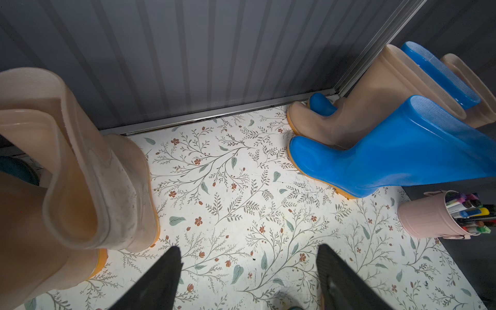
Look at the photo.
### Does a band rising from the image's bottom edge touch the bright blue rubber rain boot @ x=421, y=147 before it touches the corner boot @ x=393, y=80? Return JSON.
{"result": "yes"}

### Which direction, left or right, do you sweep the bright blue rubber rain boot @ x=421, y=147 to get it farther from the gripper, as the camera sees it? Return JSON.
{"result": "right"}

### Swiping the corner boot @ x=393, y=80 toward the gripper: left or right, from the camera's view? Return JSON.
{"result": "left"}

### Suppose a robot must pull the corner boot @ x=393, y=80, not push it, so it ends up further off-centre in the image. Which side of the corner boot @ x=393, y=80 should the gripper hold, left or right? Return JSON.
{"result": "right"}

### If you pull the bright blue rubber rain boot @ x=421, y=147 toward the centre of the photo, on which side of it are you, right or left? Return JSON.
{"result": "left"}

